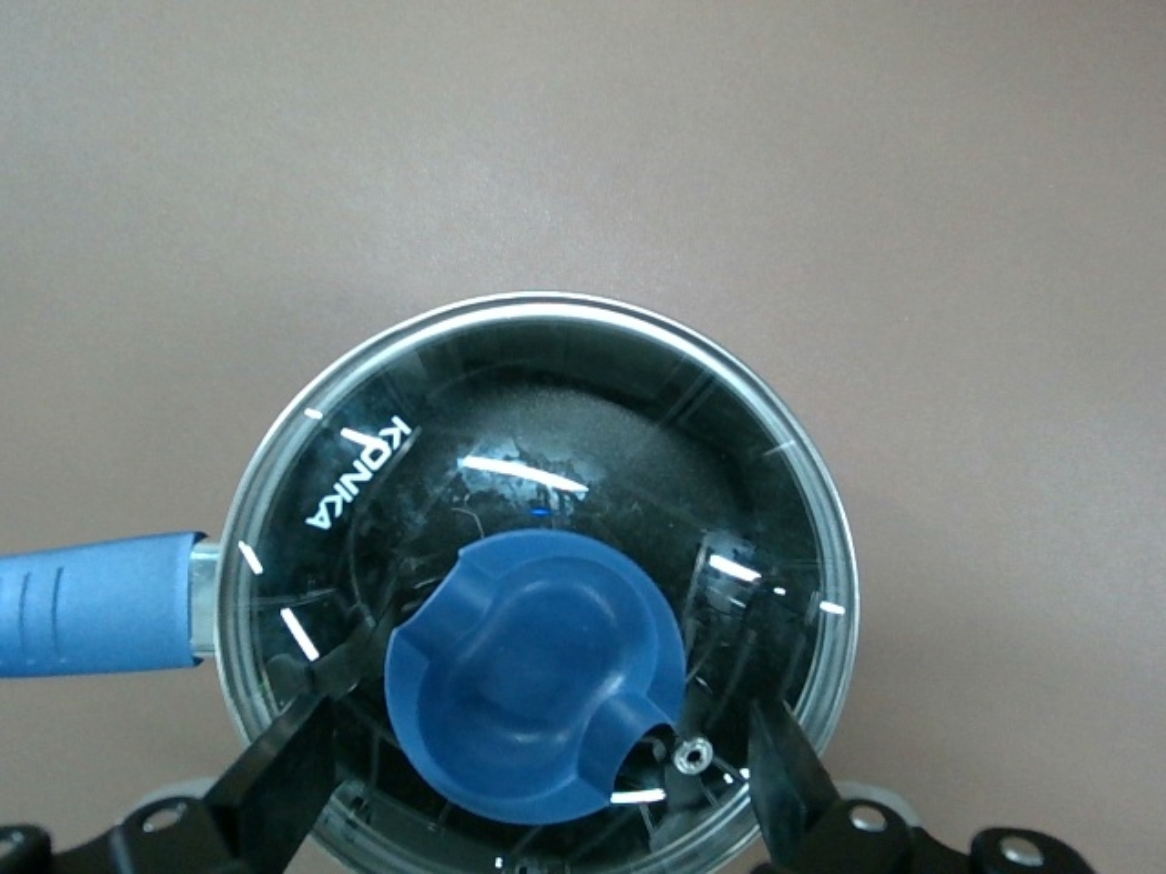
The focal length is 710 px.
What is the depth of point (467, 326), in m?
0.184
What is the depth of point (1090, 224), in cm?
27.9
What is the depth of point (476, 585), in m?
0.144
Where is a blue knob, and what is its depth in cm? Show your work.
Location: (531, 678)
Edges: (440, 793), (629, 559)
Size in the image = √((629 − 440)² + (793 − 559)²) = 301 px
Physical size ≈ 6.0 cm
Depth = focal length × physical size ÷ size in the image = 710 × 6.0 ÷ 301 = 14.2 cm
